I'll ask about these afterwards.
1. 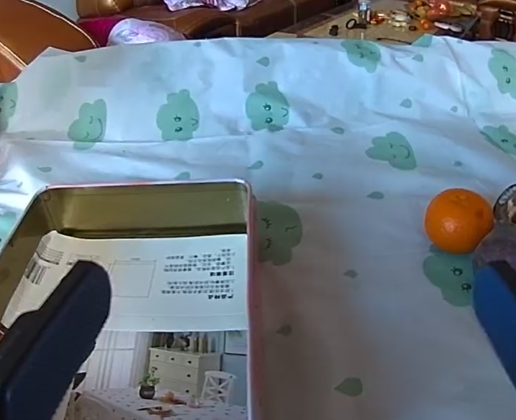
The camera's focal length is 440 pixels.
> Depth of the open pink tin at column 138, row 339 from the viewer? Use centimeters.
23.4
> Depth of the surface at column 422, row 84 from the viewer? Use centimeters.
43.6
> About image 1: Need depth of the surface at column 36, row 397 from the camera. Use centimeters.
7.4
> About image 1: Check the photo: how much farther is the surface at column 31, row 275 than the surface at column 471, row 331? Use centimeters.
4.0
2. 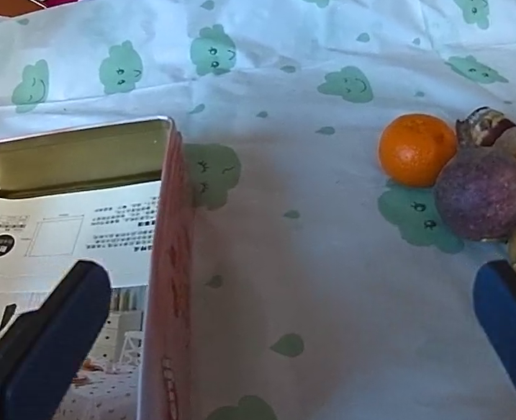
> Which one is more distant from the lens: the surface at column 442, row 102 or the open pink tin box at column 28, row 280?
surface at column 442, row 102
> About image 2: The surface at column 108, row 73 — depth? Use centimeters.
39.4
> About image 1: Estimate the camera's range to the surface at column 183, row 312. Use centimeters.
25.1
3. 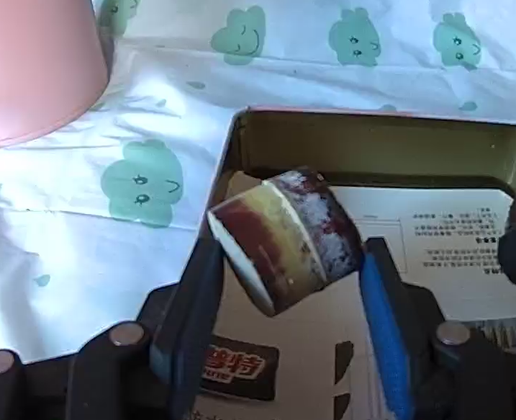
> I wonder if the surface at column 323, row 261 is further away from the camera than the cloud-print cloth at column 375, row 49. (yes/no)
no
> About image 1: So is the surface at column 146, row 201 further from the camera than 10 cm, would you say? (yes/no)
yes
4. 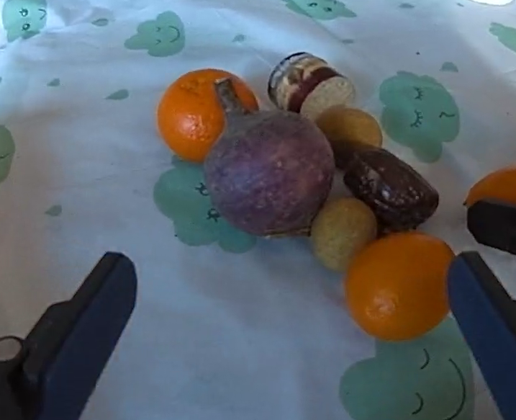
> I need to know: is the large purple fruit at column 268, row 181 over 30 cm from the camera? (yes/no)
no
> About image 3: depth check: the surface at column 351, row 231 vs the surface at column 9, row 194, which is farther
surface at column 9, row 194
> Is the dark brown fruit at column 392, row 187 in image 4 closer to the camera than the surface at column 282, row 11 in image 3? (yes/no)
yes
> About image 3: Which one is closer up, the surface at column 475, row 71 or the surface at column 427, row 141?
surface at column 427, row 141
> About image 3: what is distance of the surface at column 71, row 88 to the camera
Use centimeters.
27.5
